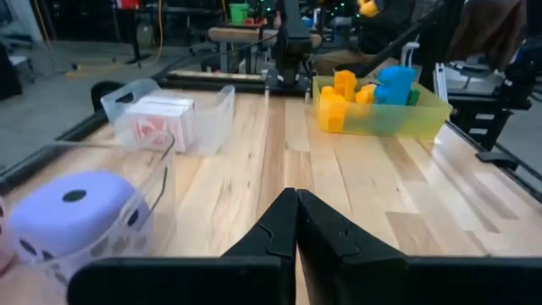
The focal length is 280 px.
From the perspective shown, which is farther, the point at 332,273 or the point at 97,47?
the point at 97,47

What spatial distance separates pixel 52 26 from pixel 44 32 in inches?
6.51

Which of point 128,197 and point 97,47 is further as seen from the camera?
point 97,47

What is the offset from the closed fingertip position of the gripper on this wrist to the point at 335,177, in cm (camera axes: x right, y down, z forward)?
(8.6, 1.5, 30.9)

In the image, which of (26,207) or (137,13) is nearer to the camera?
(26,207)

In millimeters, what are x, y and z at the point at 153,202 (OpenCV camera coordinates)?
(-110, 43, 252)

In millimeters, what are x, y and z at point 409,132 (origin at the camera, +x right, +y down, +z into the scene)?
(272, -45, 543)

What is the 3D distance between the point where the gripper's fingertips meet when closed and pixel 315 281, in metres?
0.037

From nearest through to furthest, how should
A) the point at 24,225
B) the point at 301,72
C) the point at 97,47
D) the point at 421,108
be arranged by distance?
the point at 24,225 → the point at 421,108 → the point at 301,72 → the point at 97,47

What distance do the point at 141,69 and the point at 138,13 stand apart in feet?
3.496

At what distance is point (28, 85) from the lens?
10.670ft

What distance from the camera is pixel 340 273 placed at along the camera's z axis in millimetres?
56

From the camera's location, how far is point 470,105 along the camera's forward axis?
2.368 ft

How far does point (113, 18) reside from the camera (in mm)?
4637

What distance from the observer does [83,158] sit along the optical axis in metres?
0.432

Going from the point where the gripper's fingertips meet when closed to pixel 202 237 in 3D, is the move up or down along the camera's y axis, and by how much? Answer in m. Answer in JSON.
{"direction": "down", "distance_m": 0.073}

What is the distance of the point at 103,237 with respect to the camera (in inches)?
7.54

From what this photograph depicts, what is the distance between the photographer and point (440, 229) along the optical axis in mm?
333

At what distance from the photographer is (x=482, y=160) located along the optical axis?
1.562 feet

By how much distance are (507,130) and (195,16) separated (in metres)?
4.549

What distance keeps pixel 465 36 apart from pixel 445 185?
10.679 feet

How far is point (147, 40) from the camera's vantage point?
14.852 ft

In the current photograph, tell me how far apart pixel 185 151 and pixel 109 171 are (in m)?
0.114

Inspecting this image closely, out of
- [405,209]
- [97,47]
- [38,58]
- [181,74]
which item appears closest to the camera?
[405,209]

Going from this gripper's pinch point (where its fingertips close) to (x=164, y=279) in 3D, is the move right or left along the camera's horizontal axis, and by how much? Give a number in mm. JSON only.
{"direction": "left", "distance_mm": 24}

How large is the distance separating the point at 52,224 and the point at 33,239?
0.019 m

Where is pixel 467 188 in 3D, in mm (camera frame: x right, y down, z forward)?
(293, 50, 407)
